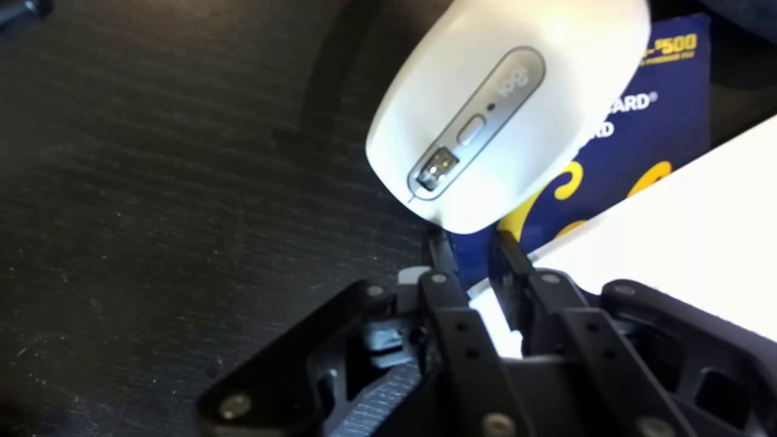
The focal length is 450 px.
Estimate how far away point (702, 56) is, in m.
0.153
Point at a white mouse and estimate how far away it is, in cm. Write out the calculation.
Position in the image: (504, 108)
Edge pixels: (429, 31), (582, 146)
Span in the image = √((582 − 429)² + (146 − 31)²) = 191 px
Physical span ≈ 5.7 cm
Depth = focal length × physical span ÷ span in the image = 450 × 5.7 ÷ 191 = 13.4 cm
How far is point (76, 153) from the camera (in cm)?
18.4
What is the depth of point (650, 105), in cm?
15.7
